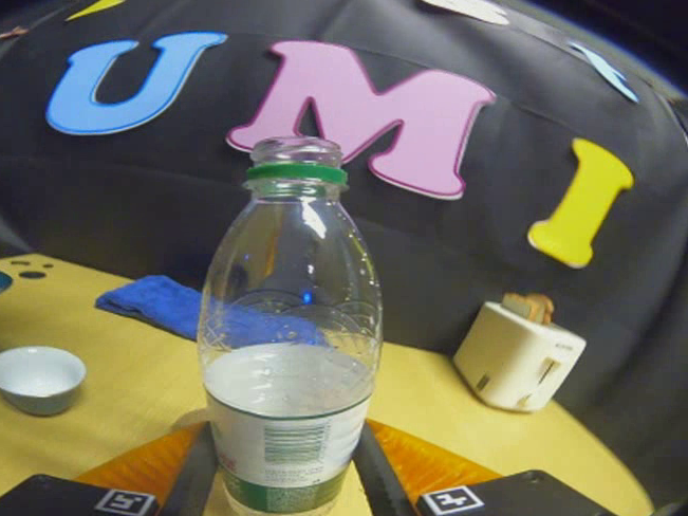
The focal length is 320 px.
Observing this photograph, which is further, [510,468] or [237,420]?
[510,468]

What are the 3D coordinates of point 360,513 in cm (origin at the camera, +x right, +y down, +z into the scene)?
(2.7, 21.4, 16.7)

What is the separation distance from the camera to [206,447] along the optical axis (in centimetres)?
9.9

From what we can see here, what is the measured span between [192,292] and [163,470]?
1.693 ft

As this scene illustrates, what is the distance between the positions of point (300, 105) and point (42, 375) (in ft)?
1.799

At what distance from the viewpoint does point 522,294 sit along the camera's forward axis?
60.9 centimetres

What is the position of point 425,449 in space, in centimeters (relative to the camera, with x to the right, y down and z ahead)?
(3.7, 8.2, 10.2)

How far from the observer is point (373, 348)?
0.356ft

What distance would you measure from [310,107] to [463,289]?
464mm

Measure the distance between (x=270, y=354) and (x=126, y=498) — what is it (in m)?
0.069

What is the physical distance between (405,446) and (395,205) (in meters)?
0.474

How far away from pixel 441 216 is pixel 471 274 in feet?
0.472

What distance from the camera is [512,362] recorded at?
46.2cm

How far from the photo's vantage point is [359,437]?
118 mm

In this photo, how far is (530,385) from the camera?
454mm

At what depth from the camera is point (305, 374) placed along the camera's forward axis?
0.303 ft

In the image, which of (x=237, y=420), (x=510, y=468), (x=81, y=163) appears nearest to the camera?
(x=237, y=420)

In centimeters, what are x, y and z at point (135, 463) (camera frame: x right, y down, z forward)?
(-7.1, 7.9, 7.0)

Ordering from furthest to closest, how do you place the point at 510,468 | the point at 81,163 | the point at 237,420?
the point at 81,163 → the point at 510,468 → the point at 237,420

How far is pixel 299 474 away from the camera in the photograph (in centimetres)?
9.3

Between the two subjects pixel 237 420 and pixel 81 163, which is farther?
pixel 81 163

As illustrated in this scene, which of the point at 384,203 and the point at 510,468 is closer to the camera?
the point at 510,468

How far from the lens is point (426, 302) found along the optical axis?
60.3 cm
